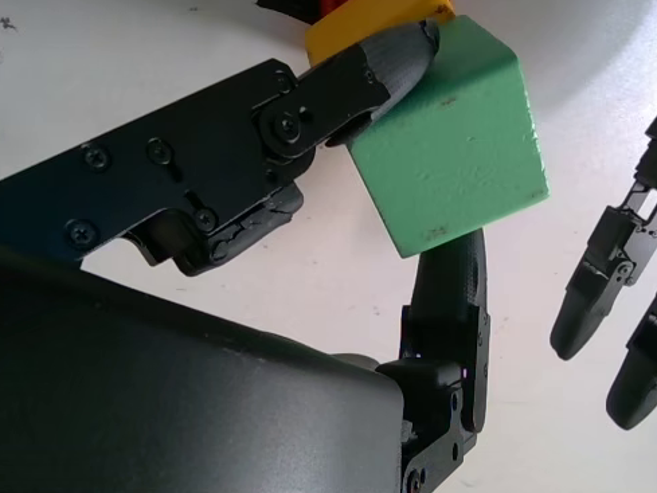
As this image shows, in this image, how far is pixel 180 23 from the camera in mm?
250

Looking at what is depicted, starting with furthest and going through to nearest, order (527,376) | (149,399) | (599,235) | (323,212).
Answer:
(527,376) > (323,212) > (599,235) > (149,399)

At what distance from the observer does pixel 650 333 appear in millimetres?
209

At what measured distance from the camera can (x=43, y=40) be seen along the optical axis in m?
0.25

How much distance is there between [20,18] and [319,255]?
198 mm

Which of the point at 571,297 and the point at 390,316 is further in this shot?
the point at 390,316

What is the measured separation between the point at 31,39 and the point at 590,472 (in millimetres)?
629

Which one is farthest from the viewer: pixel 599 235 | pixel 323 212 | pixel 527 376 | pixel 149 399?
pixel 527 376

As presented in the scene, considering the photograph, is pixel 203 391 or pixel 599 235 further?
pixel 599 235

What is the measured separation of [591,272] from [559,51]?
0.12 m

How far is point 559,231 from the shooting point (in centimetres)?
35.1

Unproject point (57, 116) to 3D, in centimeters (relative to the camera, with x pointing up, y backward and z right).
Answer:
(6.5, -27.2, -13.6)

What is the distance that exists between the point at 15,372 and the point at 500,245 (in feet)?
1.11

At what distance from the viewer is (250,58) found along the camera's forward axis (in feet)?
0.86

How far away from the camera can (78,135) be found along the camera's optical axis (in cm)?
27.9

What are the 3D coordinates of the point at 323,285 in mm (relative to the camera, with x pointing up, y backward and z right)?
(-27, -362, -3)

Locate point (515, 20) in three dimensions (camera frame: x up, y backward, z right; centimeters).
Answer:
(11.4, -26.2, 9.4)

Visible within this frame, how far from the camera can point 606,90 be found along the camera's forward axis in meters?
0.29

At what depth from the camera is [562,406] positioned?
1.572ft

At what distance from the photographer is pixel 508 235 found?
349 millimetres

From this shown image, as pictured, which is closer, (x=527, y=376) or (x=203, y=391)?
(x=203, y=391)

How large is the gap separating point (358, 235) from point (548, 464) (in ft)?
1.23

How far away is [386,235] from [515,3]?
152 mm
